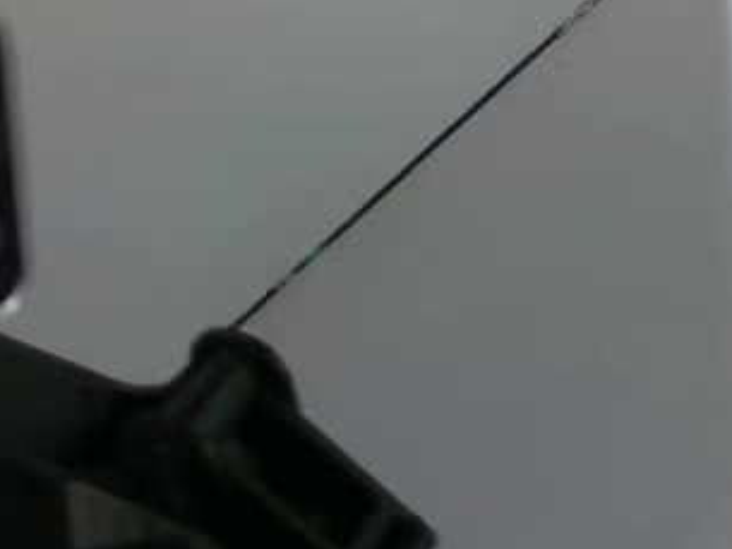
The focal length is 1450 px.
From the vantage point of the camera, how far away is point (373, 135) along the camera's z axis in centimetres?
90.5

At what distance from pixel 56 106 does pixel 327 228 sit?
0.641 ft

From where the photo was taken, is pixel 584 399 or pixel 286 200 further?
pixel 286 200

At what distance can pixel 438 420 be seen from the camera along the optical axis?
0.748 meters

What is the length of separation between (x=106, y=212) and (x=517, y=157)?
10.09 inches

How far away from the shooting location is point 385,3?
89.3 centimetres

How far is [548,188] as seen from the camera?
0.866m

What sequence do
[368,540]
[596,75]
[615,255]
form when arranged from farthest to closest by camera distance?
1. [596,75]
2. [615,255]
3. [368,540]

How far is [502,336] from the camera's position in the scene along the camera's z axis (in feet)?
2.556

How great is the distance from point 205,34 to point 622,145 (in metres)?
0.255

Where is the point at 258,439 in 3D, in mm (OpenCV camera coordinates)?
(-15, 22, 196)

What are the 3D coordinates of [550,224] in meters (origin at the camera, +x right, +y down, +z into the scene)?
(0.107, -0.029, 0.839)

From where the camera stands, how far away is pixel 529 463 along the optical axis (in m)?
0.700

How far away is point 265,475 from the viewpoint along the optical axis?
196mm

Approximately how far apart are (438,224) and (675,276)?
17.1 centimetres

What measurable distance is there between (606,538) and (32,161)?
14.16 inches

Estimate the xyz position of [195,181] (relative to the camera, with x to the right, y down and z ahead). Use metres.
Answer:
(-0.097, -0.054, 0.837)

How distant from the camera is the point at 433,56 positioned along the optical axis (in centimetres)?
92.2

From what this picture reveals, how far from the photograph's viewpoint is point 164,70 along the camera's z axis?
2.669ft

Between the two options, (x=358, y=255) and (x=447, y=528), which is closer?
(x=447, y=528)

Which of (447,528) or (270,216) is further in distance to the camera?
(270,216)

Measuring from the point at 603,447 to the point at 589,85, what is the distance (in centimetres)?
31.8

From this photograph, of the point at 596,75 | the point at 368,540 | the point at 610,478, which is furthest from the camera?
the point at 596,75
